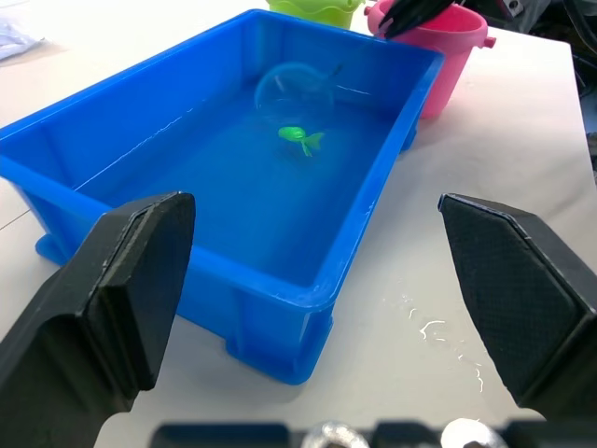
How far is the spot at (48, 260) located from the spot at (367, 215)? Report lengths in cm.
18.6 centimeters or so.
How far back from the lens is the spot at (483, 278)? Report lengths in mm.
78 millimeters from the camera.
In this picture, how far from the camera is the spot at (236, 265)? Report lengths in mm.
The spot at (236, 265) sits about 139 millimeters away.
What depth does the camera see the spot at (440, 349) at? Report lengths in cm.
Close to 20.1 centimeters.
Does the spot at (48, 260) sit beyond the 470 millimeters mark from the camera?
no
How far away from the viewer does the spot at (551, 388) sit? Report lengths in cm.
Looks like 6.2 centimeters.
